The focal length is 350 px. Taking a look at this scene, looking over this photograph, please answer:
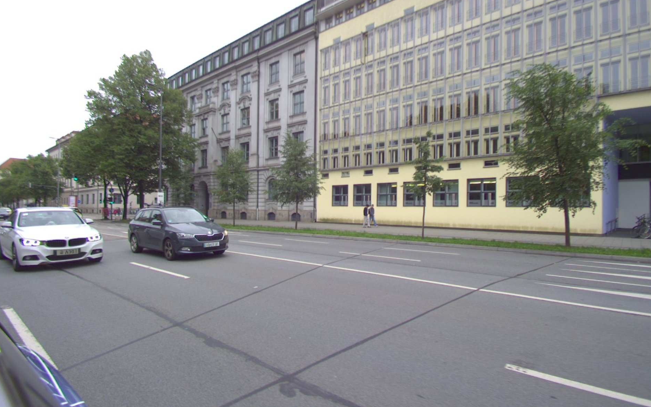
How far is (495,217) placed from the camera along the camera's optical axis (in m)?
23.1

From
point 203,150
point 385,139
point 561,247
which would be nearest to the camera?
point 561,247

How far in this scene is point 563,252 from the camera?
12.3 meters

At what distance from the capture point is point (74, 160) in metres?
42.9

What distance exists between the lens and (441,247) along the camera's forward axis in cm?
1333

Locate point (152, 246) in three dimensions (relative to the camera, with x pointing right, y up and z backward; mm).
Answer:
(-5052, -1212, -10028)

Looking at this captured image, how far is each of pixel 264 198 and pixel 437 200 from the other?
20577 mm

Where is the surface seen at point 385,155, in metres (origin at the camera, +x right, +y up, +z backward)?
(6.10, 4.70, -34.78)

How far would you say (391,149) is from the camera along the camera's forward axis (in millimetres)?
28096

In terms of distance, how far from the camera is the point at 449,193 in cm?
2556

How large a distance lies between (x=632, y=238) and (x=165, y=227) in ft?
69.8

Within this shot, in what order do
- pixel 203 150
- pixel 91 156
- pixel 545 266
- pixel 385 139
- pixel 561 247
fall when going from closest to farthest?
pixel 545 266, pixel 561 247, pixel 385 139, pixel 91 156, pixel 203 150

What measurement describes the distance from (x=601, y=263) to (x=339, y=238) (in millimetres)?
10301

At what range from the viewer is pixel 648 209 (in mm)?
21765

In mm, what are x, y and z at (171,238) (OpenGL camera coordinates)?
(-4420, -985, -9887)

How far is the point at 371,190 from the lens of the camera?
35843 mm

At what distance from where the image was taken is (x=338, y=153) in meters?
31.9

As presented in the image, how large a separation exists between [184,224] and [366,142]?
21804mm

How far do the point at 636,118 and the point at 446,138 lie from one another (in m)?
11.1

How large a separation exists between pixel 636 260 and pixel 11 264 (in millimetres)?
17159

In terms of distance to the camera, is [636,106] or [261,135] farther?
[261,135]

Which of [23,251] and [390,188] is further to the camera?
[390,188]

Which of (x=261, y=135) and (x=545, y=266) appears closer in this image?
(x=545, y=266)
